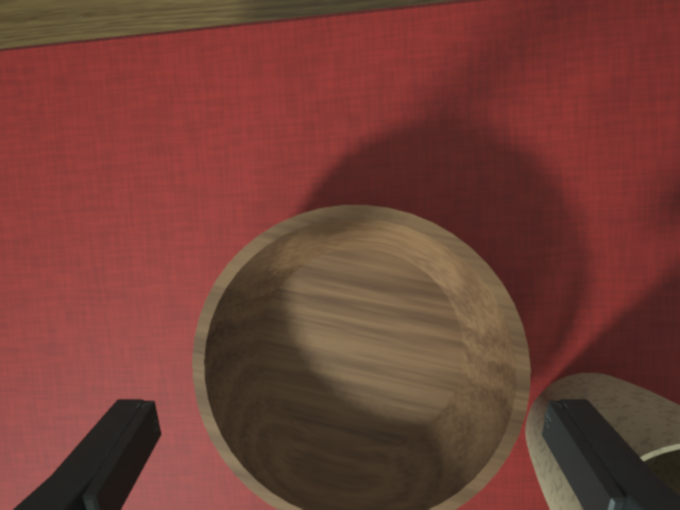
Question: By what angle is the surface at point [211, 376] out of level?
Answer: approx. 80°

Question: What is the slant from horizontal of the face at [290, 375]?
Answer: approx. 0°

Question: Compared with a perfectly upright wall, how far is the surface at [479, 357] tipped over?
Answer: approx. 31°

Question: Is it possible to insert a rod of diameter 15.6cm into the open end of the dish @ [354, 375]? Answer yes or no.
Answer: no

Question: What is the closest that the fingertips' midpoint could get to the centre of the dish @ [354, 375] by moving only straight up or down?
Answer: approx. 0.1cm

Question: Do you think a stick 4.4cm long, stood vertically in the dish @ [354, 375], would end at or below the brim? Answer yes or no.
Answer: no

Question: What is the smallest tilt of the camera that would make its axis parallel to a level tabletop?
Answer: approx. 82°

